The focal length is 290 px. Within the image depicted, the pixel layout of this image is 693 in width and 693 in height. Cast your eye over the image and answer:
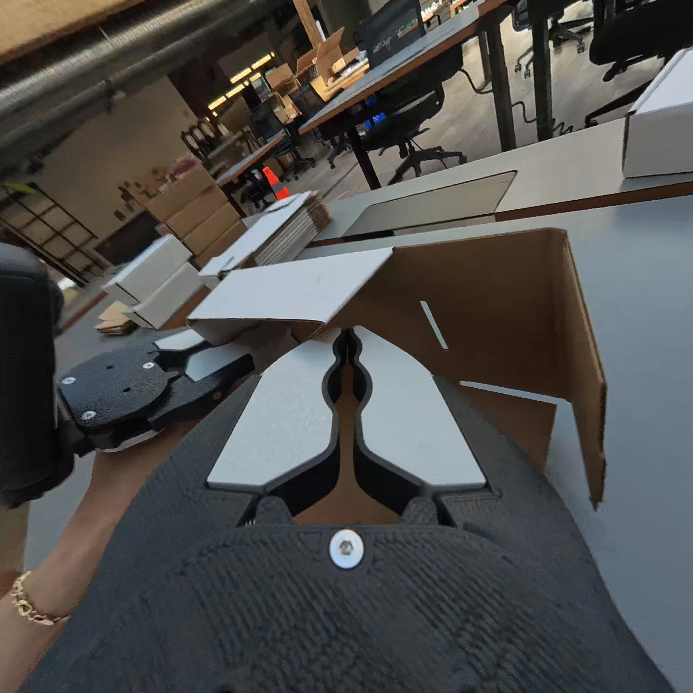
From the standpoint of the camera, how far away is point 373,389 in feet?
0.296

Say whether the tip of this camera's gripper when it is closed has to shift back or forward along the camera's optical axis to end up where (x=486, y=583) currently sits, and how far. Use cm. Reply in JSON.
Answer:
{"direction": "back", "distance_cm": 9.9}

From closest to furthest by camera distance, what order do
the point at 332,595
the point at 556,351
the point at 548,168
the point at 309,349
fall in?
the point at 332,595 → the point at 309,349 → the point at 556,351 → the point at 548,168

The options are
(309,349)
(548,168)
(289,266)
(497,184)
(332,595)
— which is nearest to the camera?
(332,595)

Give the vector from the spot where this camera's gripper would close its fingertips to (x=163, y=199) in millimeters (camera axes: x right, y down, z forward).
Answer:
(-389, -306, 473)

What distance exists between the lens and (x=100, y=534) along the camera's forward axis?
167 mm

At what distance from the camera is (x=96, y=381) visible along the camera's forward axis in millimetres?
174

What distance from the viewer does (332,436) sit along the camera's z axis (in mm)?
75

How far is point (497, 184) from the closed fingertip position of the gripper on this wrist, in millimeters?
356

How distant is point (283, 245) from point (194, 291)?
10.25 inches

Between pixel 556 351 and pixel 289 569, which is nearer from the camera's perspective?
pixel 289 569

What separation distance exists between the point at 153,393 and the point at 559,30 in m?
4.183

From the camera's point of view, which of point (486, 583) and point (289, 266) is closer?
point (486, 583)

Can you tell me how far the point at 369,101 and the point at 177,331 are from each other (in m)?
2.018

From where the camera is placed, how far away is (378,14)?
1.942 meters

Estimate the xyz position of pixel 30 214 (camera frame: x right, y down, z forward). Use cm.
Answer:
(-533.5, -223.3, 490.8)

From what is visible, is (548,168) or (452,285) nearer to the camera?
(452,285)

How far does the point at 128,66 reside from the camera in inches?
178.93

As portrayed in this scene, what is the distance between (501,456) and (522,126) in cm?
291.7

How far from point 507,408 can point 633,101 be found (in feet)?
6.941

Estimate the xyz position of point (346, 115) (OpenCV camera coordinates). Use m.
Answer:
(-0.001, -1.441, 1.815)

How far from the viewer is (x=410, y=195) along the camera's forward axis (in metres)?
0.480

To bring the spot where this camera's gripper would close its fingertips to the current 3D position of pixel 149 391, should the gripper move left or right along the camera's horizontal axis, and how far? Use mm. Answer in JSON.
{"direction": "left", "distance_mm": 114}

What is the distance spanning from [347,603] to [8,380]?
16.7 centimetres

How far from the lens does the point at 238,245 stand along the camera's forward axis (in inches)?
22.41

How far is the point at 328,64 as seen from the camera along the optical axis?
13.268ft

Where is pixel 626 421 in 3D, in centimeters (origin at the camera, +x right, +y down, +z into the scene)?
(14.6, 3.9, 15.1)
